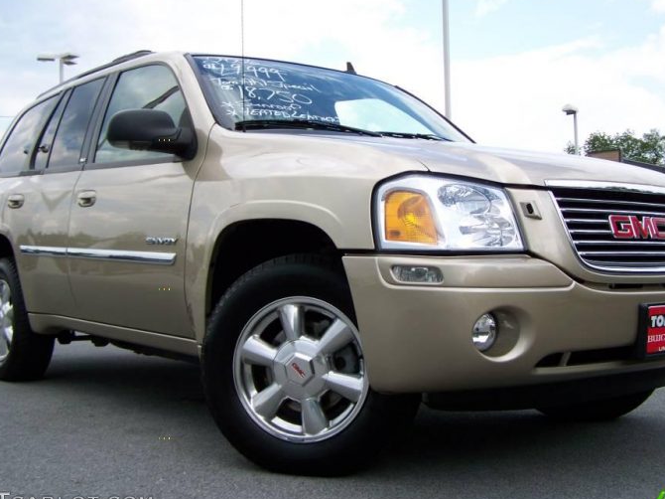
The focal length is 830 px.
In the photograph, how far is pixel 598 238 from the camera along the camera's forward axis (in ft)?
9.71

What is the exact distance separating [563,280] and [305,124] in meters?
1.52

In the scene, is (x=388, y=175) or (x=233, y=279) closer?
(x=388, y=175)

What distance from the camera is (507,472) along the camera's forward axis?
10.3 ft

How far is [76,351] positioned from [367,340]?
538cm

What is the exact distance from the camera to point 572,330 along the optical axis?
2785mm

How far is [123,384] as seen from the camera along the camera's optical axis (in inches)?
216

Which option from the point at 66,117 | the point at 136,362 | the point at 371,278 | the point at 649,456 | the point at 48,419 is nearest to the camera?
the point at 371,278

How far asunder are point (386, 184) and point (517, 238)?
1.59 feet

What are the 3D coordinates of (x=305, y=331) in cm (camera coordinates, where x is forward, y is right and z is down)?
(308, -10, 30)

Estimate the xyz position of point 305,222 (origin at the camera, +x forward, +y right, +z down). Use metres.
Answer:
(3.03, -0.10, -0.10)

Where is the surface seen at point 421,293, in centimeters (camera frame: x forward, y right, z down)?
(267, 29, 14)

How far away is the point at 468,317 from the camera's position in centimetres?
266

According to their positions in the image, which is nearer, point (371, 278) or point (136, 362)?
point (371, 278)

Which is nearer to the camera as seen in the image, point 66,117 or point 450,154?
point 450,154

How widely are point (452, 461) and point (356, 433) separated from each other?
0.59 meters

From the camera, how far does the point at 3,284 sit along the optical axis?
18.2 feet

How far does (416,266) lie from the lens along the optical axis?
271 centimetres

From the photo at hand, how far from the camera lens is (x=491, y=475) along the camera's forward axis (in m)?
3.09

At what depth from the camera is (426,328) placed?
267 centimetres

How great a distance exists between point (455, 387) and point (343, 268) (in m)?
0.58

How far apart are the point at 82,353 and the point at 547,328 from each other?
216 inches

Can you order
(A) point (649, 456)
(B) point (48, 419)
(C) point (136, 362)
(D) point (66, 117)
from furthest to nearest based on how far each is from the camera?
(C) point (136, 362) → (D) point (66, 117) → (B) point (48, 419) → (A) point (649, 456)
